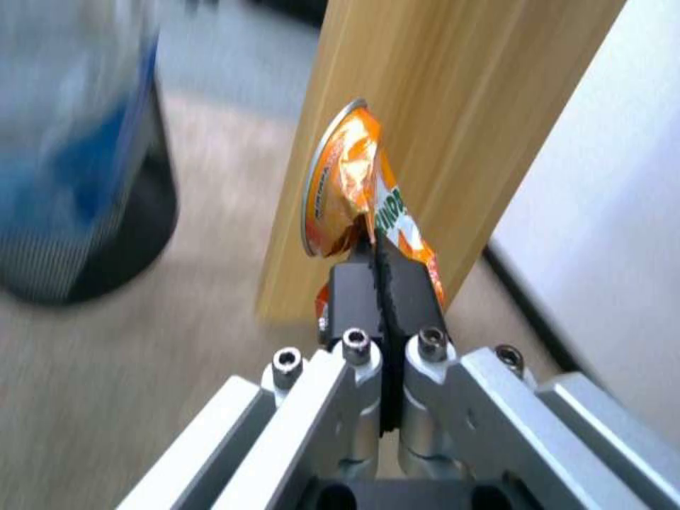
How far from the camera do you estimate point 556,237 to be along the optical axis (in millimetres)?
757

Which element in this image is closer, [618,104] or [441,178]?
[441,178]

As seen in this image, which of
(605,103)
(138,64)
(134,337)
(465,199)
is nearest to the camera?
(138,64)

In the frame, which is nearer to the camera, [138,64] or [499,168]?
[138,64]

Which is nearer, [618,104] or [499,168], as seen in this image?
[499,168]

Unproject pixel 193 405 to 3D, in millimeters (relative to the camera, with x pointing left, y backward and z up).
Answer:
(173, -408, -135)

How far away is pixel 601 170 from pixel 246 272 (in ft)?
2.277

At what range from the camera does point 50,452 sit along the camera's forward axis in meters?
0.330

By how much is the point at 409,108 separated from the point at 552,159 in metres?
0.530

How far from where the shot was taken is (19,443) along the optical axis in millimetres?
327

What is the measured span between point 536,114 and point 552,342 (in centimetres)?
44.3

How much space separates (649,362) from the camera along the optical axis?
605mm

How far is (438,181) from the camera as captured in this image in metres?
0.490

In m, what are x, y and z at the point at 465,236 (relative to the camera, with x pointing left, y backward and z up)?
(-0.209, -0.579, 0.021)

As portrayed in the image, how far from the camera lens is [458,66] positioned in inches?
15.94

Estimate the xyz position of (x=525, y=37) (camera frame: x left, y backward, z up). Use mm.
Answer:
(-223, -414, 195)

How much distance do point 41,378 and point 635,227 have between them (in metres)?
0.910

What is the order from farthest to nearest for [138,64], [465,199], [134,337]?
[465,199], [134,337], [138,64]

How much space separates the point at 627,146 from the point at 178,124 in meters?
0.862

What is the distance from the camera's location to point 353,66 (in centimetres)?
36.2

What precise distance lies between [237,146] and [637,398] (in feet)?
2.746

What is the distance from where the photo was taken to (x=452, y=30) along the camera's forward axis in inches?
14.87

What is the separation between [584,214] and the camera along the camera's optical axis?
27.88 inches
